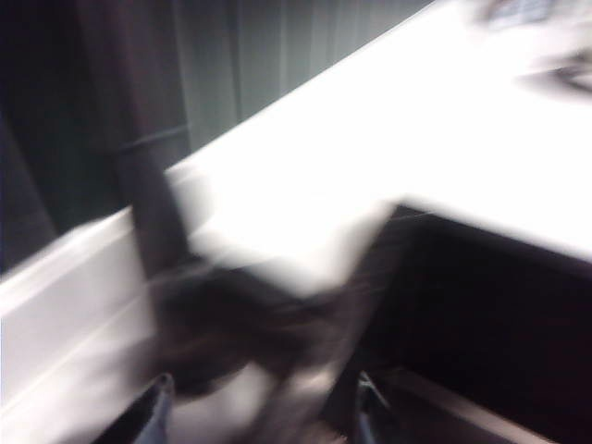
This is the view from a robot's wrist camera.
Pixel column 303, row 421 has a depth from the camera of 8.2 in.
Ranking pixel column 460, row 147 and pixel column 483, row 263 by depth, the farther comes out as pixel column 460, row 147.
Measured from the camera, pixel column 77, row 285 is 8.7 in away.
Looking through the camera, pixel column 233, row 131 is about 13.1 in away.
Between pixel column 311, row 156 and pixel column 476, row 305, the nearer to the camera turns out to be pixel column 476, row 305.
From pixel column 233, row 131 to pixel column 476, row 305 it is 10.3 in.
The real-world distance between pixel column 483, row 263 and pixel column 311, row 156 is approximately 7.7 in.
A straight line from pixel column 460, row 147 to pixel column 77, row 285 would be 16.1 in long.
